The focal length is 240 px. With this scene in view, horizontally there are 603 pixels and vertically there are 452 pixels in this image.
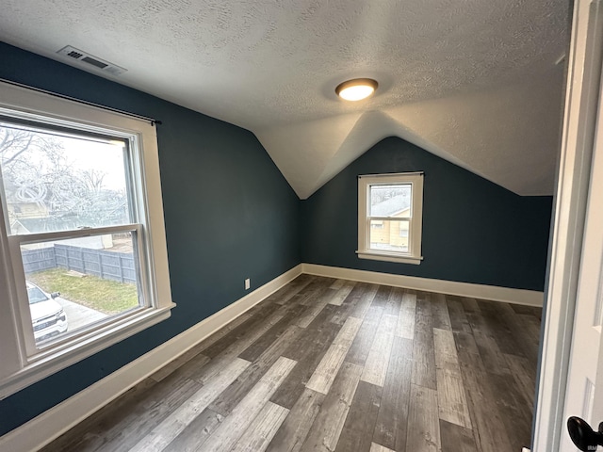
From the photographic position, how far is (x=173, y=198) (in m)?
2.17

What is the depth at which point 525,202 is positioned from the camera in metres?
2.97

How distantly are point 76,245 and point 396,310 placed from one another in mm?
3115

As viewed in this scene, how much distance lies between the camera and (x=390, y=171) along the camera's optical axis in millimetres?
3568

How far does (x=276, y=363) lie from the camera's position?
2.07m

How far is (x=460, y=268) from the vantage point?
3340 mm

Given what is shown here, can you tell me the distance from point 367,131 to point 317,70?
1489 mm

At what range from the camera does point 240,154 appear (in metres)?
2.88

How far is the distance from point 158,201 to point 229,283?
4.04 ft

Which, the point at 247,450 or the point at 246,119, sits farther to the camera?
the point at 246,119

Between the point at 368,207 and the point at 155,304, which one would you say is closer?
the point at 155,304

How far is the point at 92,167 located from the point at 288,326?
2223 mm

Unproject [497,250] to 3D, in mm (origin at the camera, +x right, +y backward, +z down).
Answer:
(2517, -3143, 309)

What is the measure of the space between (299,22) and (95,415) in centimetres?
267

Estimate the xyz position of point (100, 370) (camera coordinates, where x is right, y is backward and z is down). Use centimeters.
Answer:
(-140, -169, 100)

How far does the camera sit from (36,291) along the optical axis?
4.77 ft

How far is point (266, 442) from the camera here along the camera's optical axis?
55.6 inches

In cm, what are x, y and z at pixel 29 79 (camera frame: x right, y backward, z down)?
(-152, -137, -82)

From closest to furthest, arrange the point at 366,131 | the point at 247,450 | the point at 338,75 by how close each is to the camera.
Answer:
1. the point at 247,450
2. the point at 338,75
3. the point at 366,131

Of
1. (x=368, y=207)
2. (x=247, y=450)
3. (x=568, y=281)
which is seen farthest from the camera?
(x=368, y=207)

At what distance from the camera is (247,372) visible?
198 cm

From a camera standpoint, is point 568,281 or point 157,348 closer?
point 568,281

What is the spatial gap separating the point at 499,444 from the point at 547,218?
268cm
